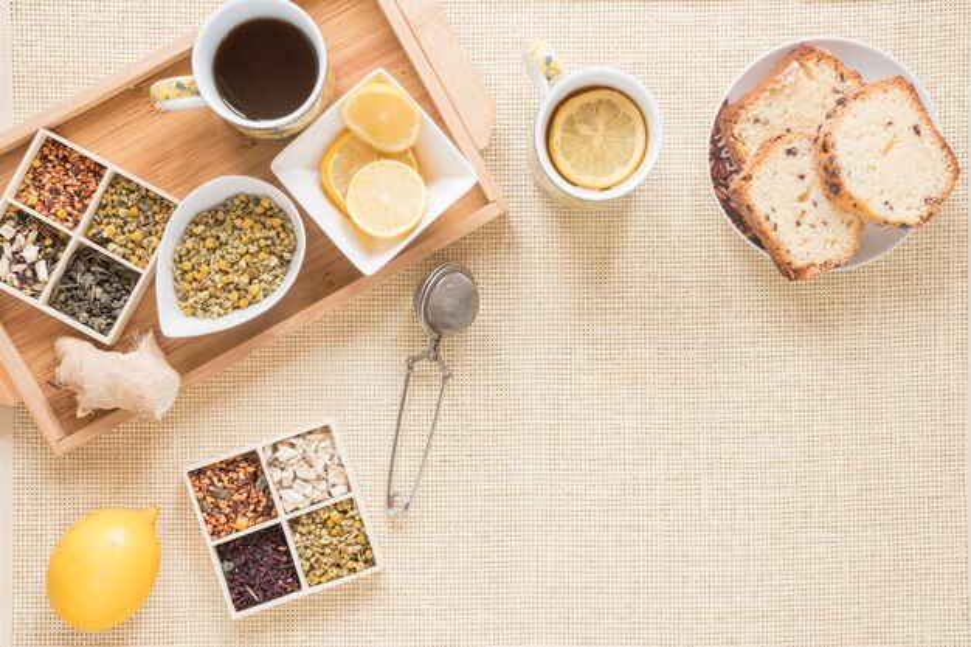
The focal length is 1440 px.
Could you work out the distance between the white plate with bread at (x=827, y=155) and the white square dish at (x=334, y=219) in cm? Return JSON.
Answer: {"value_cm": 30}
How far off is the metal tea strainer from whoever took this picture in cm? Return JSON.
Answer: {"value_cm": 90}
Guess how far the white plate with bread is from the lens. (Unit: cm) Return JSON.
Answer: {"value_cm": 87}
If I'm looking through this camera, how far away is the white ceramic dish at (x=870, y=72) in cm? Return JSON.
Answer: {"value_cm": 90}
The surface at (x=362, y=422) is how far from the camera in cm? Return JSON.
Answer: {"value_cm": 94}
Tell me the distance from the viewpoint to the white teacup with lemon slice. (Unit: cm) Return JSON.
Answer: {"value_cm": 87}
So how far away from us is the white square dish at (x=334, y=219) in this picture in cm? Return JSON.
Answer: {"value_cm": 86}
